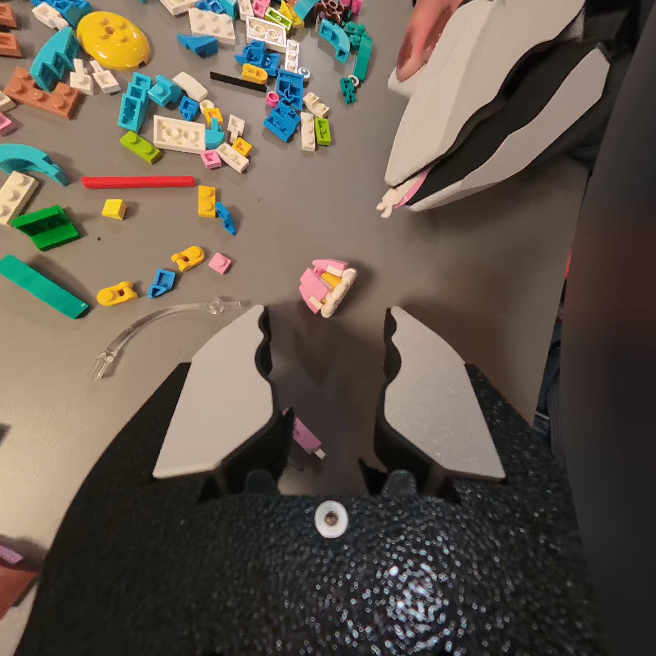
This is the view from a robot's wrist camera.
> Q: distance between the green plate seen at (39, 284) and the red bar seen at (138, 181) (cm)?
6.3
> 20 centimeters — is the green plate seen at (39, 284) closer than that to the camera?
Yep
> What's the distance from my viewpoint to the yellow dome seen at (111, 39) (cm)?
14.0
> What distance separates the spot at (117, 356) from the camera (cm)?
12.3
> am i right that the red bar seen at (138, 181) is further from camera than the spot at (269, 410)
Yep
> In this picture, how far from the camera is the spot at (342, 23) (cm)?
19.2
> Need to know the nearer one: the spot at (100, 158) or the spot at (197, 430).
spot at (197, 430)
